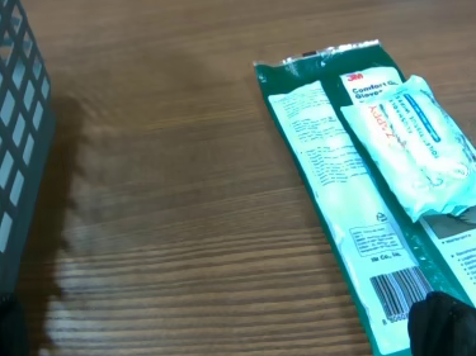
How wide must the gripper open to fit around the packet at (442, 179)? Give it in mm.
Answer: 66 mm.
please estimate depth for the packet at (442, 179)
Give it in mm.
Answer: 293 mm.
